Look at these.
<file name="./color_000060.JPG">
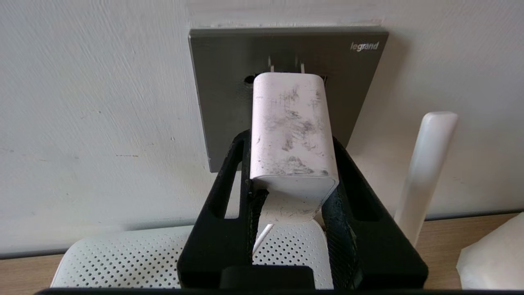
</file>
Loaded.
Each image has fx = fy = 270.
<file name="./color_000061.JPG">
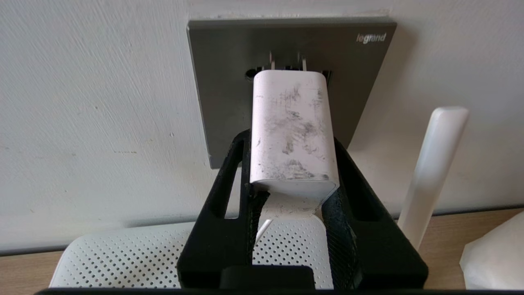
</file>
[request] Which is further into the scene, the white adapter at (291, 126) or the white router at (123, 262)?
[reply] The white router sits farther back.
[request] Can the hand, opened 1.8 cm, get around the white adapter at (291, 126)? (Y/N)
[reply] N
